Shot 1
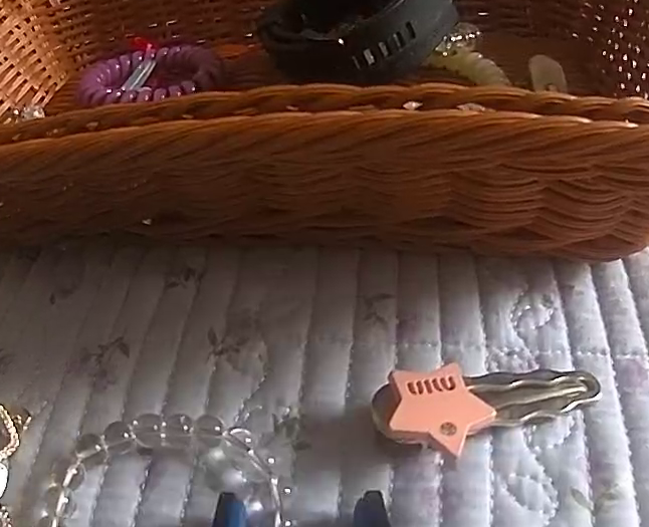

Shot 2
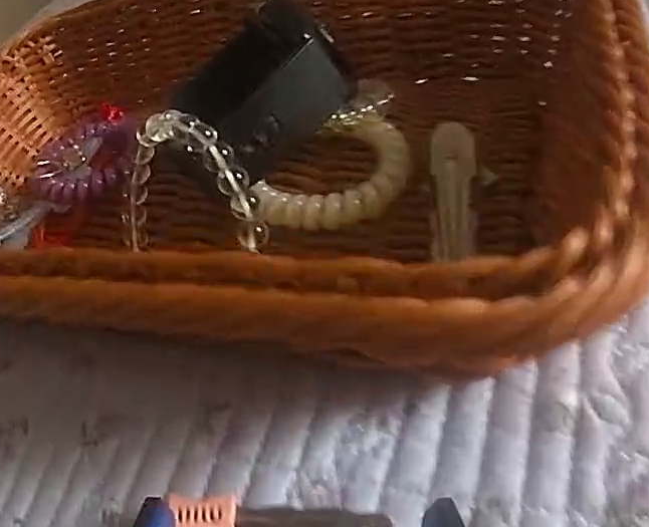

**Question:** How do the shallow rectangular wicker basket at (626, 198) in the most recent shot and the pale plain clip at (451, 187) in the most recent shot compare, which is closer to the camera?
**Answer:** That's the shallow rectangular wicker basket.

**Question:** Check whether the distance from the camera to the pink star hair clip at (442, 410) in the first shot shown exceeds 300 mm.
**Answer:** no

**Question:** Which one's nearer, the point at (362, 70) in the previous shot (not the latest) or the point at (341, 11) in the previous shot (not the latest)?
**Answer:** The point at (362, 70) in the previous shot (not the latest) is in front.

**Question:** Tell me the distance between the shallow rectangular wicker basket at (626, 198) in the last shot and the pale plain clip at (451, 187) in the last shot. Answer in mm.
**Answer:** Looks like 81 mm.

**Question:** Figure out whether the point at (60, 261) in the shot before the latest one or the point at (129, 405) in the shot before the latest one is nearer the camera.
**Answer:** The point at (129, 405) in the shot before the latest one, by the look of it.

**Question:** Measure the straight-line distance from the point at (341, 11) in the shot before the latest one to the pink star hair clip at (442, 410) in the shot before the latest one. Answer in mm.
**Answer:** About 140 mm, straight-line.

